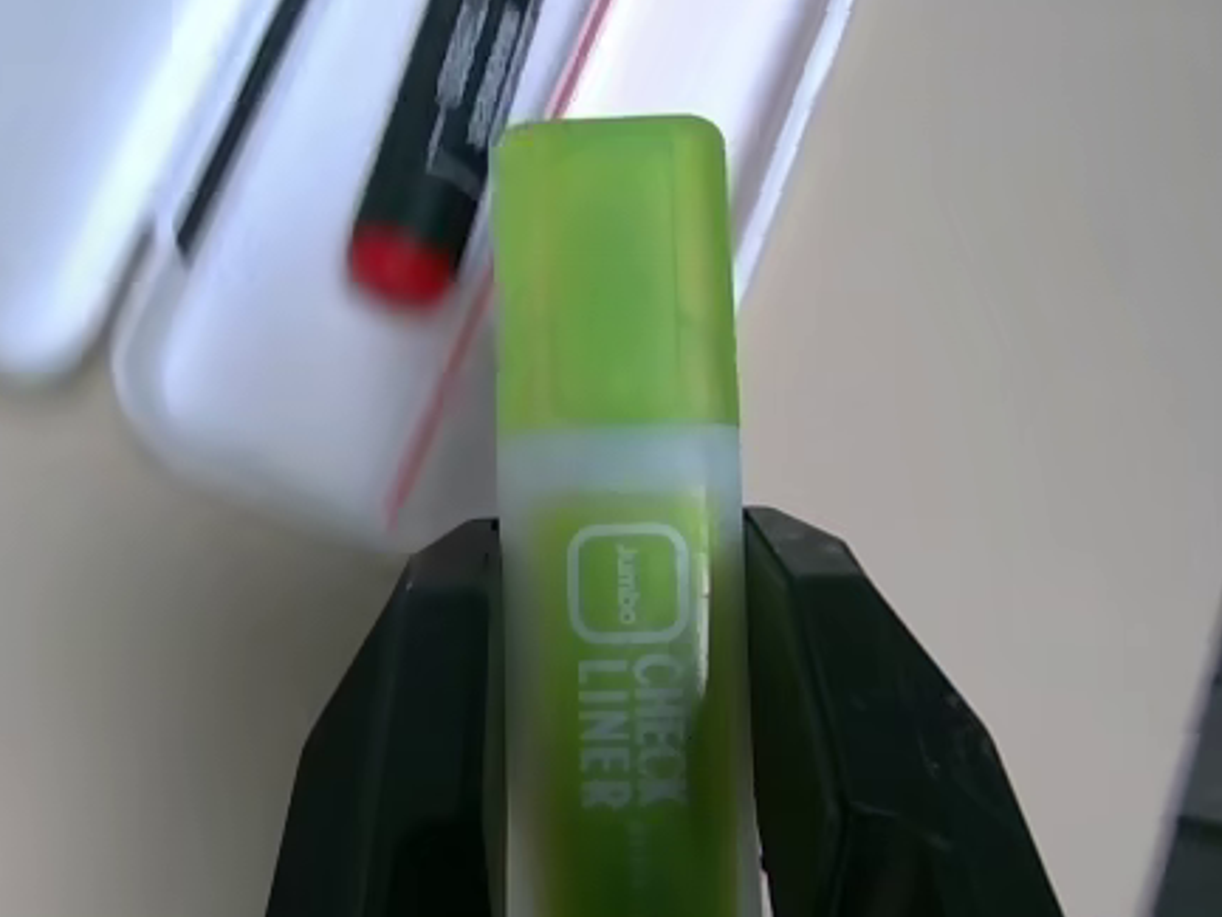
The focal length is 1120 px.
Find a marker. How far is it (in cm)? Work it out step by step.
Location: (455, 100)
Opposite edges: (416, 43), (519, 75)
Span in the image = sqrt((519 - 416)**2 + (75 - 43)**2) = 108 px
Real span ~ 1.7 cm
Distance from the camera = focal length * real span / span in the image = 1120 * 1.7 / 108 = 17.6 cm
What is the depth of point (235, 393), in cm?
17.4
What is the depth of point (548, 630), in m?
0.11
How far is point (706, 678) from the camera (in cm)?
10.8
